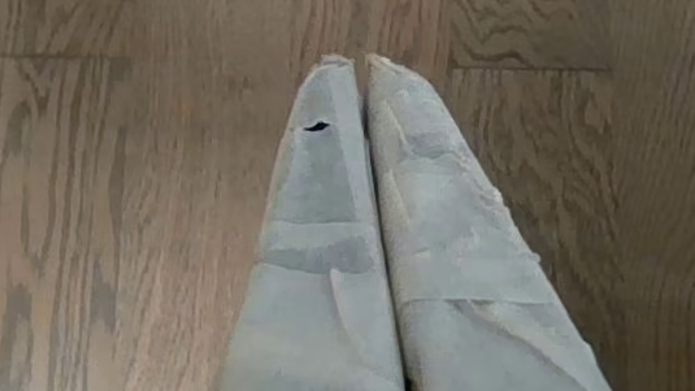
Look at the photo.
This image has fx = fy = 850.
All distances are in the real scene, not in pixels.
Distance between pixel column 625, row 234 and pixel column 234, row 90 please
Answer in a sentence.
Pixel column 234, row 90 lies at a distance from pixel column 625, row 234 of about 328 mm.
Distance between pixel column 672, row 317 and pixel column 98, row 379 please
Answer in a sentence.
Pixel column 98, row 379 lies at a distance from pixel column 672, row 317 of about 441 mm.
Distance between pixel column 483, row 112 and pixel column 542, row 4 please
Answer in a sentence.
Pixel column 542, row 4 lies at a distance from pixel column 483, row 112 of about 105 mm.
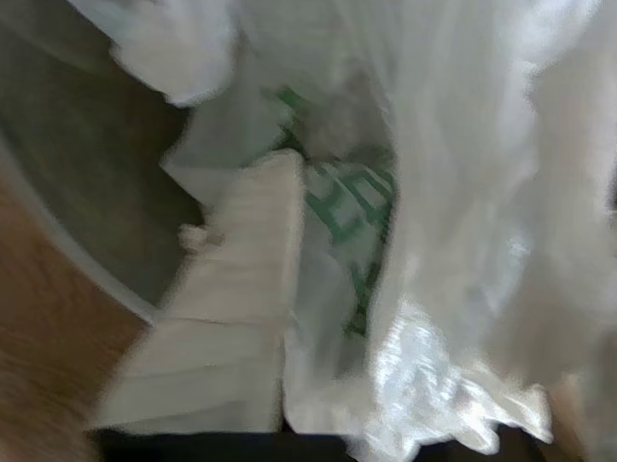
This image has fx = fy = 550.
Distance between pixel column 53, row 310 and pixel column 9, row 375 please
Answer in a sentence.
Pixel column 9, row 375 lies at a distance from pixel column 53, row 310 of about 123 mm.
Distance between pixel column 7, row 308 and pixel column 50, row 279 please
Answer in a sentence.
Pixel column 50, row 279 lies at a distance from pixel column 7, row 308 of about 67 mm.
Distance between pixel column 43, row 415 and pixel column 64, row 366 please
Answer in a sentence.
Pixel column 64, row 366 lies at a distance from pixel column 43, row 415 of about 100 mm.
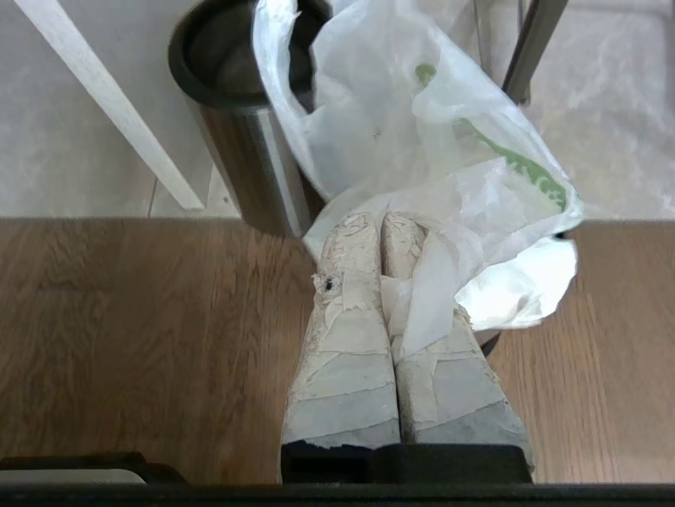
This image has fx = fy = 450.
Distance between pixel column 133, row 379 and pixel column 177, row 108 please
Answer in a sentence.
Pixel column 177, row 108 lies at a distance from pixel column 133, row 379 of about 424 mm.
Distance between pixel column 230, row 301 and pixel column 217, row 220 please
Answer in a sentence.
Pixel column 217, row 220 lies at a distance from pixel column 230, row 301 of about 153 mm.
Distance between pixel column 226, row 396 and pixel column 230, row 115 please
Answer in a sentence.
Pixel column 230, row 115 lies at a distance from pixel column 226, row 396 of about 415 mm.
